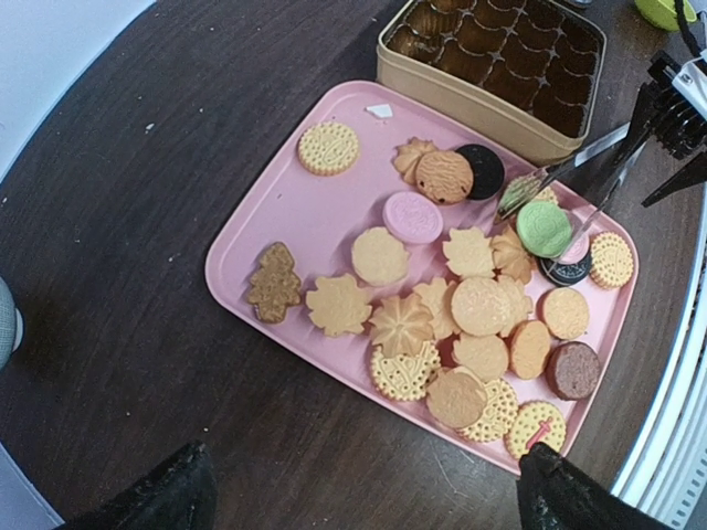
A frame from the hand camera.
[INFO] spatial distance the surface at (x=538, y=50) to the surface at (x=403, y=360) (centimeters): 29
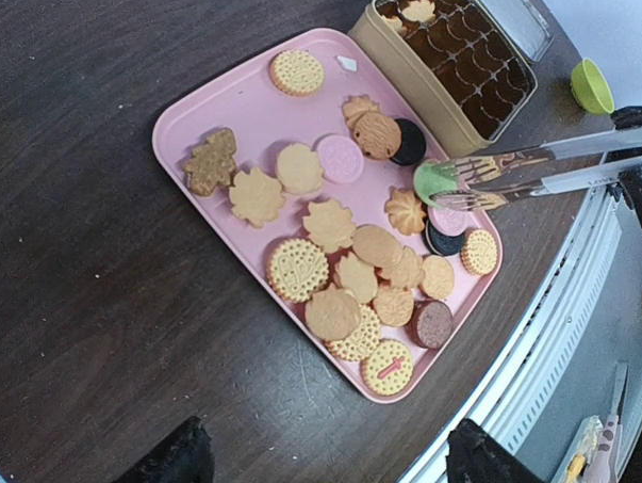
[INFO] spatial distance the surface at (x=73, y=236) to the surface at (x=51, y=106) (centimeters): 11
